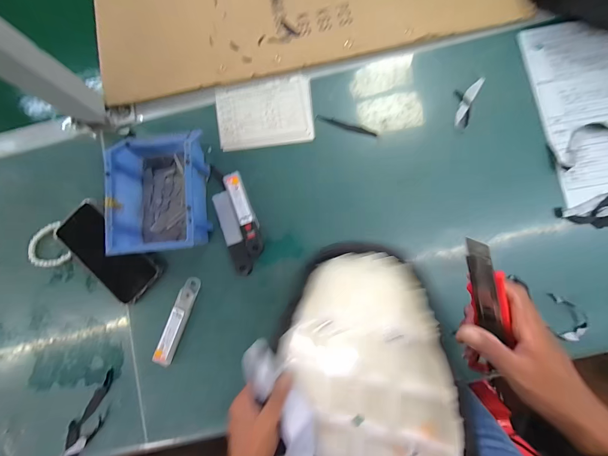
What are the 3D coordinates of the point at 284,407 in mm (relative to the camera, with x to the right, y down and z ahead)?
(-22, 208, 336)

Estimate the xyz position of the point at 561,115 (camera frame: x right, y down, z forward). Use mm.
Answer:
(389, -170, 438)

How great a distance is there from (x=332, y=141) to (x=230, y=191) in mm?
174

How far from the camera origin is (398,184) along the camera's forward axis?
17.69 inches

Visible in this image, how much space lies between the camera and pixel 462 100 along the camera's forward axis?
1.471ft

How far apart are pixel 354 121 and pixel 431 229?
205 millimetres

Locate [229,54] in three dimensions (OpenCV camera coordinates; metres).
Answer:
(-0.120, -0.278, 0.463)

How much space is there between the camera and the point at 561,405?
0.767 ft

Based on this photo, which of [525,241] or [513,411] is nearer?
[513,411]

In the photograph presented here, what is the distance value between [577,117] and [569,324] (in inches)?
11.98

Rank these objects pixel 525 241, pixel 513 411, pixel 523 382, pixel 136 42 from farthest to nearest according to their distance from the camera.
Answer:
pixel 136 42 > pixel 525 241 > pixel 513 411 > pixel 523 382

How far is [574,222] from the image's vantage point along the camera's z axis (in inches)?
16.48

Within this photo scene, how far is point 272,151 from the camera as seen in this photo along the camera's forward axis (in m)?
0.455

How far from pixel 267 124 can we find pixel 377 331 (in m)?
0.342

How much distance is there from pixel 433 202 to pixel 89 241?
1.697 feet

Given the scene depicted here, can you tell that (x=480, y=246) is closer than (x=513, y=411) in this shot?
Yes

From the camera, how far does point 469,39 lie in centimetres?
45.2

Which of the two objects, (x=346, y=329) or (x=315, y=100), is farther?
(x=315, y=100)

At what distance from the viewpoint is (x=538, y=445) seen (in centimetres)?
27.7

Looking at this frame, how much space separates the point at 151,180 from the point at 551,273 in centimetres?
60.6

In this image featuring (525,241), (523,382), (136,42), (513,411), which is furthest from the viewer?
(136,42)

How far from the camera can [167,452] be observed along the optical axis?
0.540 meters

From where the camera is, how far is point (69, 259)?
0.445 meters
